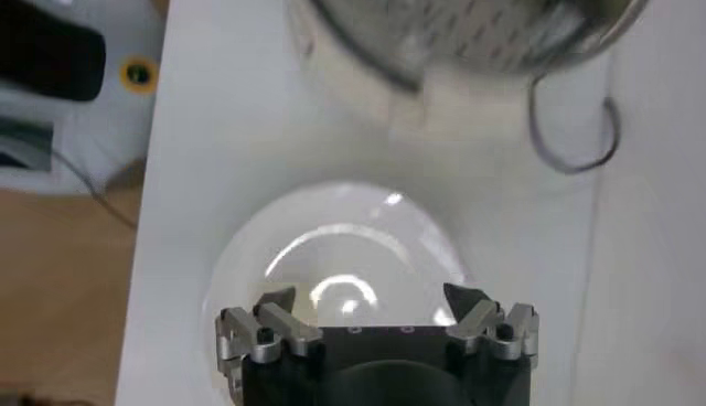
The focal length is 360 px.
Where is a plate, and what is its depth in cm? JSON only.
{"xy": [332, 238], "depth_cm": 43.1}
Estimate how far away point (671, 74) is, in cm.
51.7
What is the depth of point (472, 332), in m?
0.153
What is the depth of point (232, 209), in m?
0.413
